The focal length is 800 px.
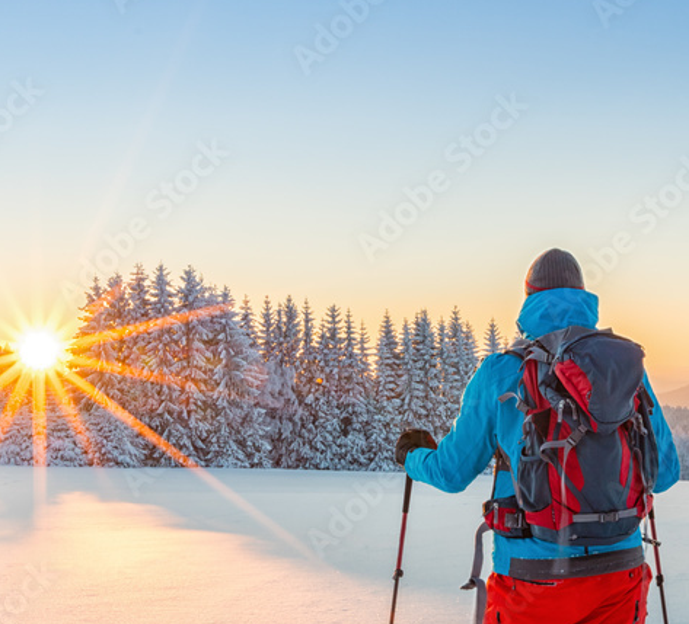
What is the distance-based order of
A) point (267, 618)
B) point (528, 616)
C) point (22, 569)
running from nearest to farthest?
point (528, 616)
point (267, 618)
point (22, 569)

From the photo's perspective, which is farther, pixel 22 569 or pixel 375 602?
pixel 22 569

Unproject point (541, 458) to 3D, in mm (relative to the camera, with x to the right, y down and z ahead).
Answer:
(676, 527, 2810)

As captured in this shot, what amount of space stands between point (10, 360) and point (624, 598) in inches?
1827

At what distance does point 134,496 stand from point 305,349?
3127cm

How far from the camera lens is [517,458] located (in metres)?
2.88

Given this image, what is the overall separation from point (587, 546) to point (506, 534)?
0.28 metres

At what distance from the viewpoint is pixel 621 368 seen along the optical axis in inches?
109

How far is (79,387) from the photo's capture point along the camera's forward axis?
39.7 m

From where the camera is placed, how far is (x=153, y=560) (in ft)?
32.1

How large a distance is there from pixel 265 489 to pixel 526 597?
22.2 metres

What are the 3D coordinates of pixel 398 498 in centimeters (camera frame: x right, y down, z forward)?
(142, 513, 2141)

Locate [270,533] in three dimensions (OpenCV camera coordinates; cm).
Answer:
(-125, 373, 1295)

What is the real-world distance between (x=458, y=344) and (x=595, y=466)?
5108 centimetres

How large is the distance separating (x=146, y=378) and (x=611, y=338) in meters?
38.7

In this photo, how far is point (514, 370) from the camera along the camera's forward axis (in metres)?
2.93

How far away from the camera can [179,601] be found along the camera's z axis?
7280 mm

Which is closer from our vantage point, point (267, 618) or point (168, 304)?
point (267, 618)

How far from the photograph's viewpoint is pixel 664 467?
3204mm

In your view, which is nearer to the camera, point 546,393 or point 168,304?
point 546,393

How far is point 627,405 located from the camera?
276cm

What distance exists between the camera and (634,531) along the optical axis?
2.86m

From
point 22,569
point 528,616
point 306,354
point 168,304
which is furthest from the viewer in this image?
point 306,354
